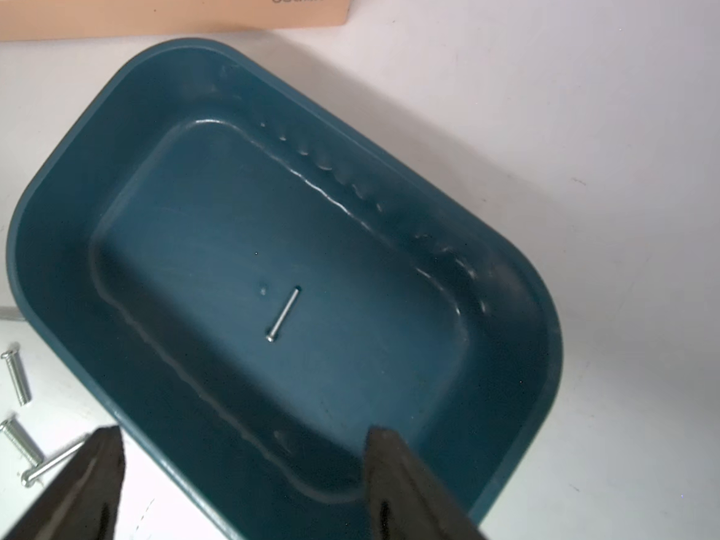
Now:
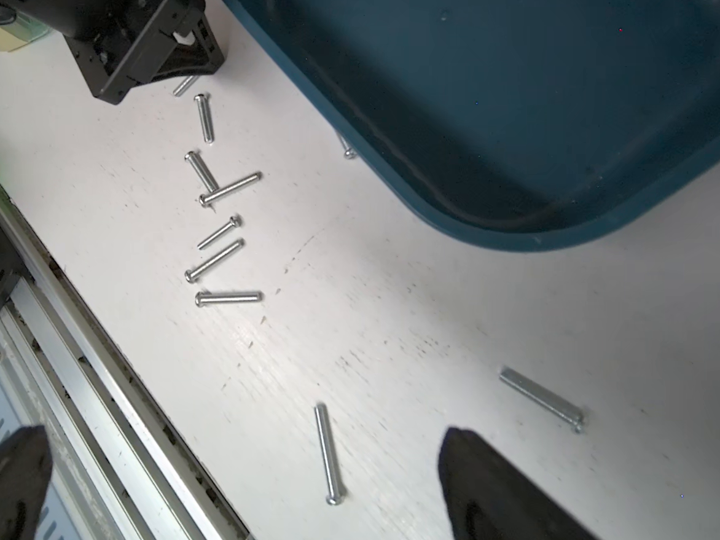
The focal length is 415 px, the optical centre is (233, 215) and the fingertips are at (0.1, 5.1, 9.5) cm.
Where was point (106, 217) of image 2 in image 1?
out of view
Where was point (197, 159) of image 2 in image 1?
[13, 427]
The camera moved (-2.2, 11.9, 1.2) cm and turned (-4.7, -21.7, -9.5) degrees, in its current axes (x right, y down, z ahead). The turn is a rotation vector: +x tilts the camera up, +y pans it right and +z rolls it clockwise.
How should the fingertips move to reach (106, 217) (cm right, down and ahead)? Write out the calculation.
Same point in image 1: out of view, so can't triangulate
Depth by eye ~ 32.0 cm
Right of the camera = (x - centre x) * depth / focal length = (106 - 233) * 32.0 / 415 = -9.8 cm
Down from the camera = (y - centre y) * depth / focal length = (217 - 215) * 32.0 / 415 = 0.2 cm
From the fingertips = (right, down, depth) - fingertips = (-9.8, 0.2, 32.0) - (0.1, 5.1, 9.5) = (-9.9, -4.9, 22.5) cm
Between the fingers? no
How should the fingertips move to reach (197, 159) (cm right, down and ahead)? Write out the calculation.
Same point in image 1: (13, 427)
Lens distortion: small, but non-square pixels can throw off triangulation
Depth by eye ~ 28.4 cm
Right of the camera ~ -2.4 cm
Down from the camera ~ -3.6 cm
From the fingertips = (right, down, depth) - fingertips = (-2.4, -3.6, 28.4) - (0.1, 5.1, 9.5) = (-2.5, -8.7, 18.9) cm
Between the fingers? no
